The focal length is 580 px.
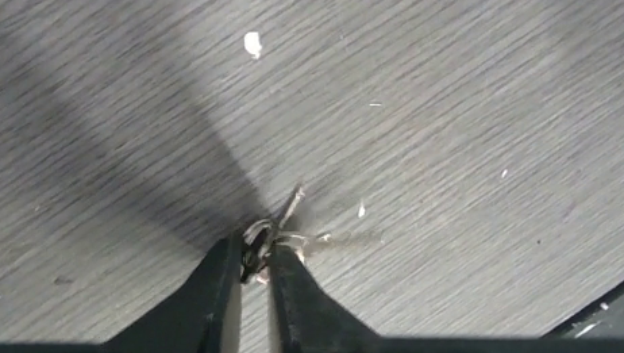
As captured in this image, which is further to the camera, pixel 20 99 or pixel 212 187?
pixel 212 187

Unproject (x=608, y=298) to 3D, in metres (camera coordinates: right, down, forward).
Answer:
(0.129, 0.053, 0.265)

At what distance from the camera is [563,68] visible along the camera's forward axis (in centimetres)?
16.9

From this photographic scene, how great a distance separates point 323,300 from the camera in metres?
0.099

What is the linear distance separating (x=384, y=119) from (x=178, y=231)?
0.192ft

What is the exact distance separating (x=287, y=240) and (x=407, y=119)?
45mm

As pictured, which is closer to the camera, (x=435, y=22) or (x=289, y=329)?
(x=289, y=329)

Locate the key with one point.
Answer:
(262, 237)

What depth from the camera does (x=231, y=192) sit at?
14.1 centimetres

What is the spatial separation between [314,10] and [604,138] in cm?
12.0

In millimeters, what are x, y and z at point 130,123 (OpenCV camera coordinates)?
(-38, -11, 119)

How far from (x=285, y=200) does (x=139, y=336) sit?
73 millimetres

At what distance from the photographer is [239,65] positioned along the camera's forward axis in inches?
4.86

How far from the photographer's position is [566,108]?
17.9 cm

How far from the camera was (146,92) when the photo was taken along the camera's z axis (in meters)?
0.117

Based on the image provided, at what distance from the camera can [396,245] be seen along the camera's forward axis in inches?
7.08

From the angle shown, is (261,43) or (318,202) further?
(318,202)

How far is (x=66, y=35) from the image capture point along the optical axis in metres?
0.104
